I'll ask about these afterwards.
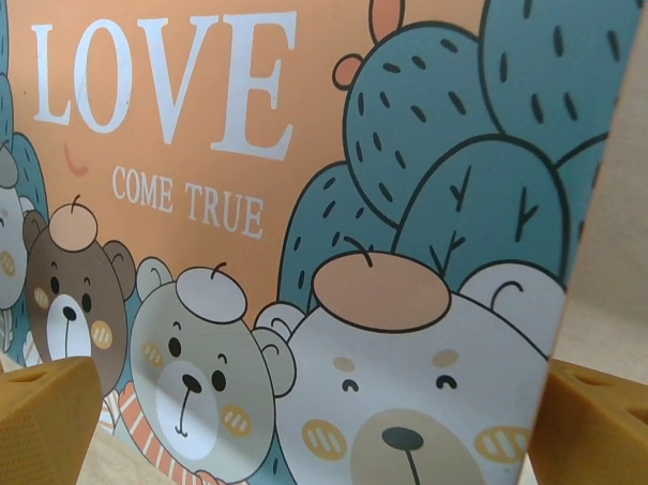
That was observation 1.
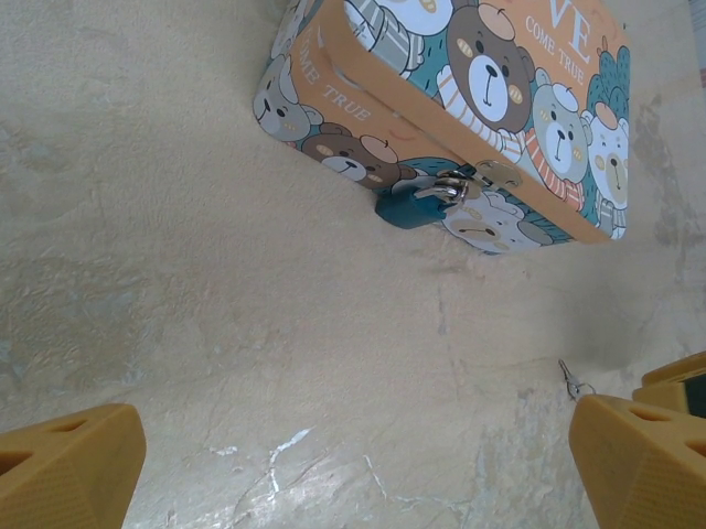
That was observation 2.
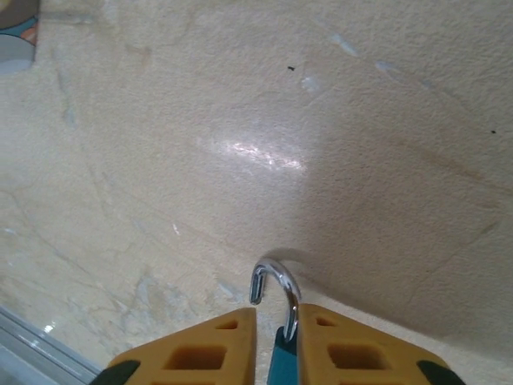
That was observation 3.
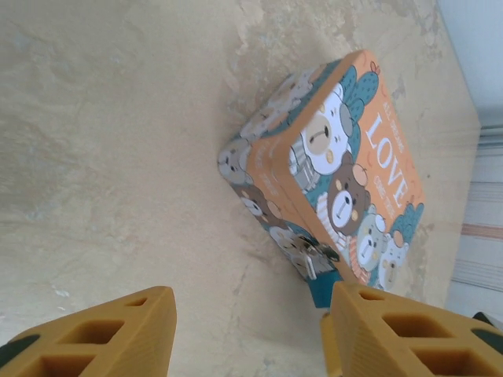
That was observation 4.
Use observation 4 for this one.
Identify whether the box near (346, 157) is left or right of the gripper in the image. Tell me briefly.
The box near (346, 157) is positioned to the gripper's right.

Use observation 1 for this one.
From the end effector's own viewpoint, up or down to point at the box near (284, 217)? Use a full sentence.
To aim directly at the box near (284, 217), the end effector must shift, in its own camera frame, up.

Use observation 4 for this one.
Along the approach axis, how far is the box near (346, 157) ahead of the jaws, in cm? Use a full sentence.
Only counting the approach direction, the box near (346, 157) is forward of the fingertip plane by 12.6 cm.

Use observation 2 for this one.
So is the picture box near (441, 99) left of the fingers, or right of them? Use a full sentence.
Relative to the gripper, the picture box near (441, 99) is on the right.

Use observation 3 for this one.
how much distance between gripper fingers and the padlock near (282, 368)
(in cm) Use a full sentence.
The gap from the gripper tips to the padlock near (282, 368) is around 1.9 cm.

